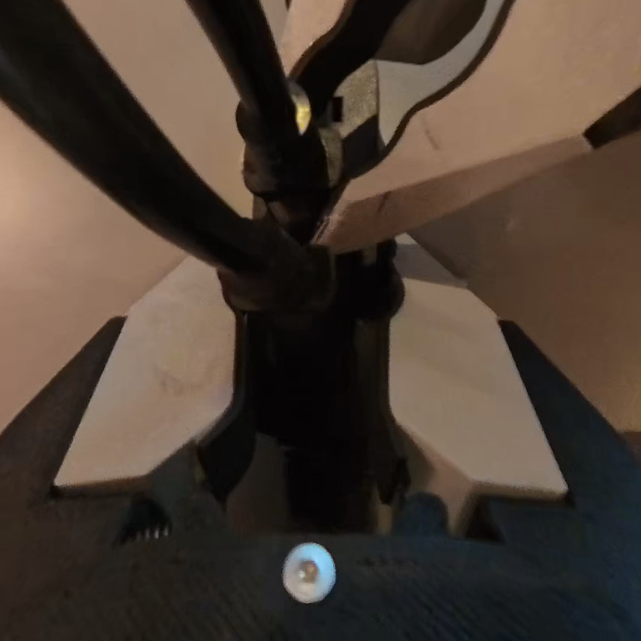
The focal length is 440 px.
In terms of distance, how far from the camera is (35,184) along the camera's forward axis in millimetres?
174

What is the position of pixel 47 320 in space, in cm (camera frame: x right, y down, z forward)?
(-10.3, -0.1, 16.5)

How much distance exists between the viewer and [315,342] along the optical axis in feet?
0.37

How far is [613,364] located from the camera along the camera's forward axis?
0.454ft

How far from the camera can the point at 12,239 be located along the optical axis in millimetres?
171

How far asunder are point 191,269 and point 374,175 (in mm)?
51

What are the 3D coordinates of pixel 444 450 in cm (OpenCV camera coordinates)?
(1.9, 1.9, 7.0)

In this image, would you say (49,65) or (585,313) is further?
(585,313)

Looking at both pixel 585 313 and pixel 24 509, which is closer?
pixel 24 509

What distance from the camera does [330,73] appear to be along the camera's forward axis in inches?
3.58

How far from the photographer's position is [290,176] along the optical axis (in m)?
0.09

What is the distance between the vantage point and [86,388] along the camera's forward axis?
78 millimetres

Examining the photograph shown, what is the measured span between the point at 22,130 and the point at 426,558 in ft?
0.71

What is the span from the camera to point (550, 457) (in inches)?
2.76

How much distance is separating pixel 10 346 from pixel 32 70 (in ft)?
0.54

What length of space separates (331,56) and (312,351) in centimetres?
6.9
